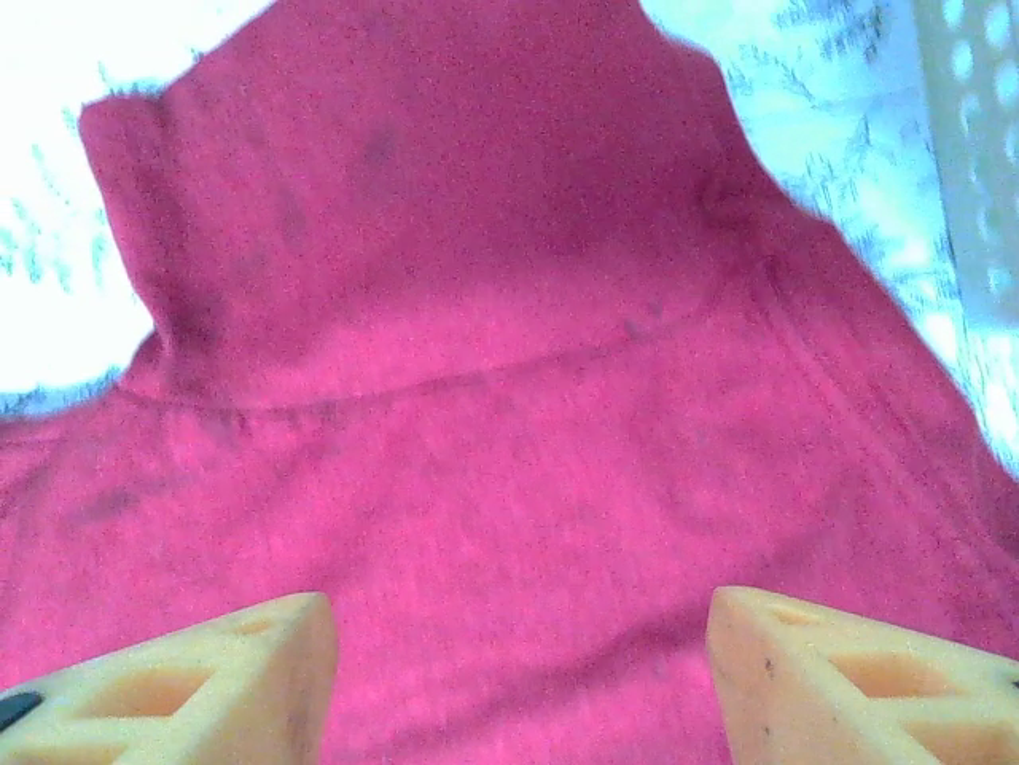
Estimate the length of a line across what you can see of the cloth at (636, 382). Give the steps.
Actual size ≈ 26.6 cm
Endpoints: (117, 382), (949, 382)
Apparent size = 949 - 117 = 832 px
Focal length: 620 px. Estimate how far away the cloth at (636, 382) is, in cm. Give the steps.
Depth = focal length · actual size / apparent size = 620 · 26.6 / 832 = 19.8 cm
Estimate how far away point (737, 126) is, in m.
0.190
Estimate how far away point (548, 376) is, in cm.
19.5
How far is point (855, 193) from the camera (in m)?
0.186
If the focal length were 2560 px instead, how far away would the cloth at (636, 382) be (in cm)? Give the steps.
Depth = focal length · actual size / apparent size = 2560 · 26.6 / 832 = 81.8 cm
